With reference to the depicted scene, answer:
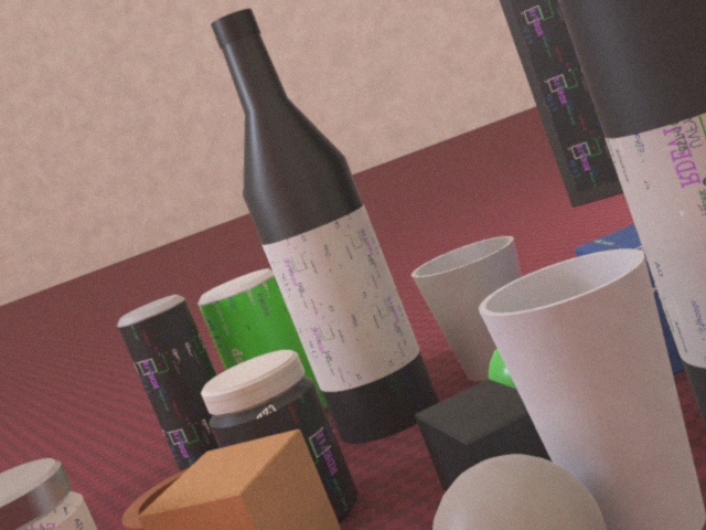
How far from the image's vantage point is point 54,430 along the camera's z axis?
1.108m

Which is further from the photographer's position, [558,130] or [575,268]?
[558,130]

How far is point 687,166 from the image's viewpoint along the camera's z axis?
16.21 inches

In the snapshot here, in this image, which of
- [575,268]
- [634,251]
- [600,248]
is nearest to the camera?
[634,251]

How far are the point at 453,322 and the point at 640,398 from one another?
1.009 feet

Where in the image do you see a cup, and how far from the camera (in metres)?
(466,296), 0.661 metres

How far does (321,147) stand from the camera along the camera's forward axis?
0.633 metres

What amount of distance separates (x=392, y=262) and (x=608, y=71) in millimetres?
948

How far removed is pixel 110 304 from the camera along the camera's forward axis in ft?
8.000

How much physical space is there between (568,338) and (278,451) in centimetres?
14.5

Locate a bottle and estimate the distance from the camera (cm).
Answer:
[323, 252], 62.5 cm

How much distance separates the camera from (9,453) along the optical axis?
3.532 ft

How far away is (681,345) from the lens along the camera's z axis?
1.502 ft

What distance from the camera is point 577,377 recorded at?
1.202ft

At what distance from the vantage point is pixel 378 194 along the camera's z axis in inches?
101.09

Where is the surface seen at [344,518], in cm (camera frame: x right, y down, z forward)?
(-0.5, 14.3, 53.6)

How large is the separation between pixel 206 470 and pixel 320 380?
224mm

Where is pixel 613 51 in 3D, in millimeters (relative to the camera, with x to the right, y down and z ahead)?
(114, -93, 415)

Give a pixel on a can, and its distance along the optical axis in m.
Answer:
(172, 373), 0.686 m

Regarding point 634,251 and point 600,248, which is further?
point 600,248
